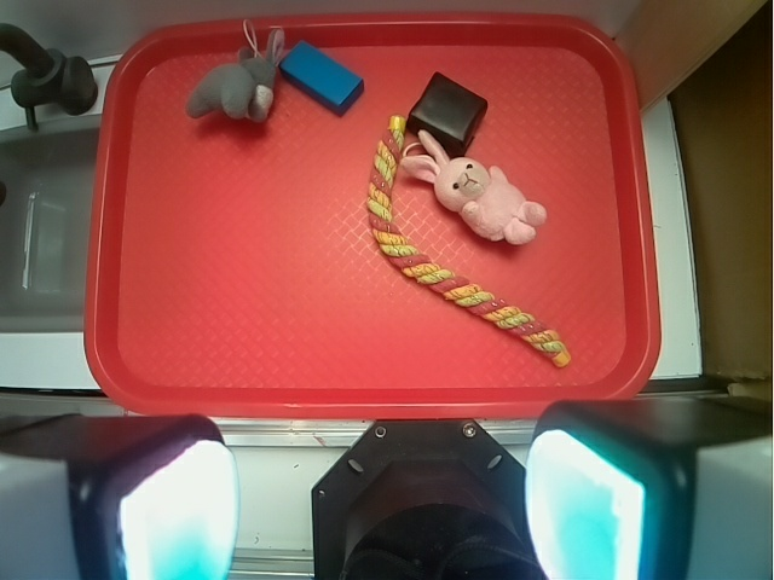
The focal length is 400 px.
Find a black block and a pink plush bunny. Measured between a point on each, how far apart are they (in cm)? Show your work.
Black block: pixel (448, 109), depth ≈ 28.0 cm
Pink plush bunny: pixel (484, 195), depth ≈ 26.5 cm
Offset in the image plane ≈ 6.9 cm
Depth offset = 28.0 - 26.5 = 1.5 cm
Straight-line distance = √(offset in the image plane² + depth offset²) = √(6.9² + 1.5²) = 7.1 cm
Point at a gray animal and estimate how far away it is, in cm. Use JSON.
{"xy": [236, 88], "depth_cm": 25.9}
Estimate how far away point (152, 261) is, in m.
0.300
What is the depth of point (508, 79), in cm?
30.4
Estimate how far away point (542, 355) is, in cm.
28.2
